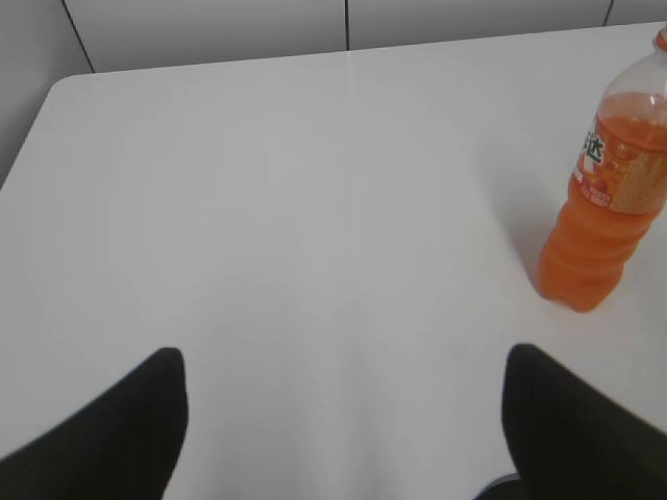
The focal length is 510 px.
**Please tell me the depth of the spot at (x=404, y=95) as seen from the camera. Measure in cm. Format: JSON**
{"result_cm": 62.8}

**Using depth, how far is the spot at (x=362, y=385) from the spot at (x=404, y=95), in cm? Format: JSON**
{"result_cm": 38.5}

**Quick one: depth of the spot at (x=339, y=113), in cm? Format: JSON**
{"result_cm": 61.0}

**In this picture, how far from the camera is the spot at (x=324, y=393), in cm? Format: JSON**
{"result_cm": 36.9}

**Need depth of the spot at (x=362, y=385) from the camera. Measure in cm. Format: JSON**
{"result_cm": 37.1}

**Give me the depth of the spot at (x=650, y=303). Measure in cm. Format: JSON**
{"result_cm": 40.6}

